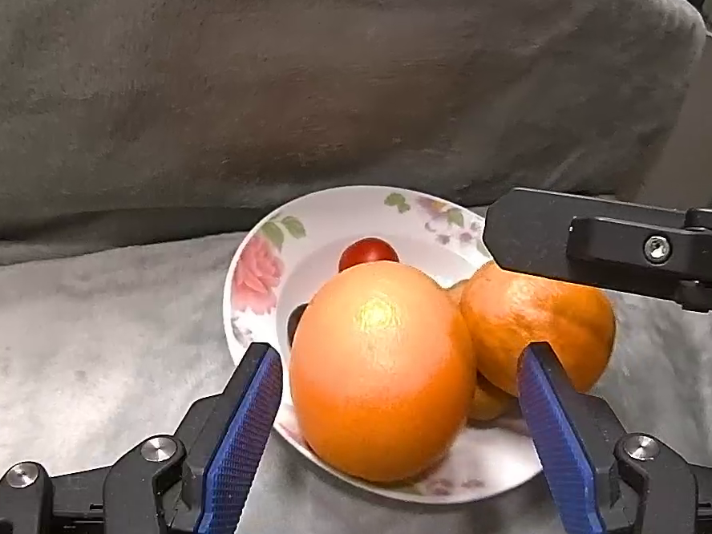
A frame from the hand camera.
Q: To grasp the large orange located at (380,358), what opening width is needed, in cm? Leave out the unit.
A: 5.9
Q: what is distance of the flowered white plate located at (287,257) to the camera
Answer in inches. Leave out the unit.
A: 9.5
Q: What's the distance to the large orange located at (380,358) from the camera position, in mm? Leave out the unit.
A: 138
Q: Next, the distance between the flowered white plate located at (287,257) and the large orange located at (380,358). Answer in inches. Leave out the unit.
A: 4.6
